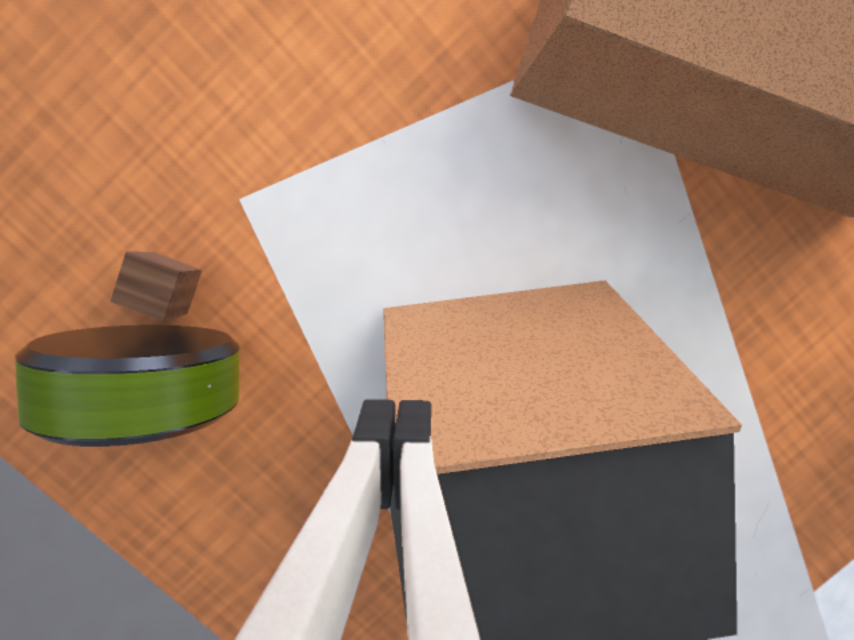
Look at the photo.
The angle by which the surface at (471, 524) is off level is 0°.
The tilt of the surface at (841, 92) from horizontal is 0°.
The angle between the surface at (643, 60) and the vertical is 0°.
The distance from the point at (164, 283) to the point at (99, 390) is 0.07 m.
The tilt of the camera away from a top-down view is 9°.
